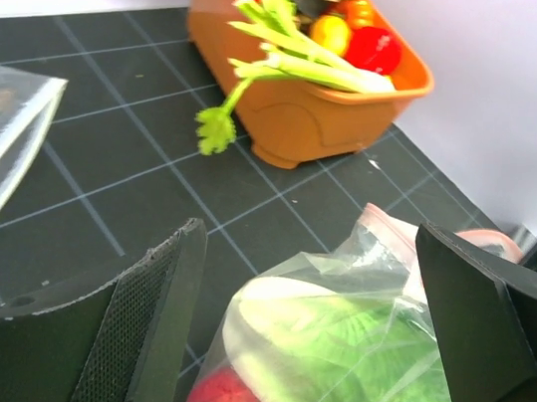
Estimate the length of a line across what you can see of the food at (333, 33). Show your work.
Real size ≈ 6.7 cm
Endpoints: (313, 22), (349, 42)
Apparent size = √((349 - 313)² + (42 - 22)²) = 41 px
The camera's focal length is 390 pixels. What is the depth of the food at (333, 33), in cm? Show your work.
Distance from the camera = focal length × real size / apparent size = 390 × 6.7 / 41 = 63.7 cm
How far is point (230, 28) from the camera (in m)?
0.516
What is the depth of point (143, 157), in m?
0.483
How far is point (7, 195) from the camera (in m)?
0.383
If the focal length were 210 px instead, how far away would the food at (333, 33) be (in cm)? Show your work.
Distance from the camera = focal length × real size / apparent size = 210 × 6.7 / 41 = 34.3 cm
